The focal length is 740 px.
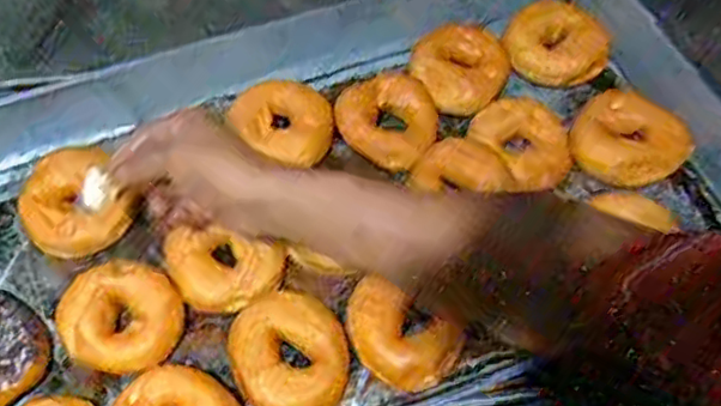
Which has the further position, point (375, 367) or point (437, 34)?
point (437, 34)

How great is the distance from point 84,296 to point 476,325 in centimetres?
31.6

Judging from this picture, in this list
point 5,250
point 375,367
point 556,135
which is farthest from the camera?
point 556,135

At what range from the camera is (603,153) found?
73.1cm

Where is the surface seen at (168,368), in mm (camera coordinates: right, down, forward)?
(-152, 131, 567)

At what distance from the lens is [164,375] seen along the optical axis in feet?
1.85

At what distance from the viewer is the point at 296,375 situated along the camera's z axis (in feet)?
1.85

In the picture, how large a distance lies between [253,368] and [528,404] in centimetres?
21.7

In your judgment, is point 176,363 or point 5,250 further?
point 5,250

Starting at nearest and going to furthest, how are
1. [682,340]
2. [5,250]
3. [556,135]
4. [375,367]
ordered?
[682,340], [375,367], [5,250], [556,135]

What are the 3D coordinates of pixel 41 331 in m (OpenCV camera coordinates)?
(-0.259, 0.104, 0.582)

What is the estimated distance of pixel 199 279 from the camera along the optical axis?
1.965 feet

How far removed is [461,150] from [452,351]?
0.623 ft

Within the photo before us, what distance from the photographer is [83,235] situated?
0.62 metres

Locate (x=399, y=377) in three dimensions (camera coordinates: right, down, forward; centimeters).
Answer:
(3.1, 14.0, 57.8)

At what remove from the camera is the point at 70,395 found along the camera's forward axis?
56.3 cm

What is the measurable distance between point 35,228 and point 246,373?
227mm

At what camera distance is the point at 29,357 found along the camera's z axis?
56.3 cm

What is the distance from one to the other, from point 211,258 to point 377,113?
21.0 centimetres

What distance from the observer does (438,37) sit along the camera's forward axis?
746 millimetres

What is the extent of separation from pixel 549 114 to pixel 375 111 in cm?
17.4

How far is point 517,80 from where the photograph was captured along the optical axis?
0.77 metres
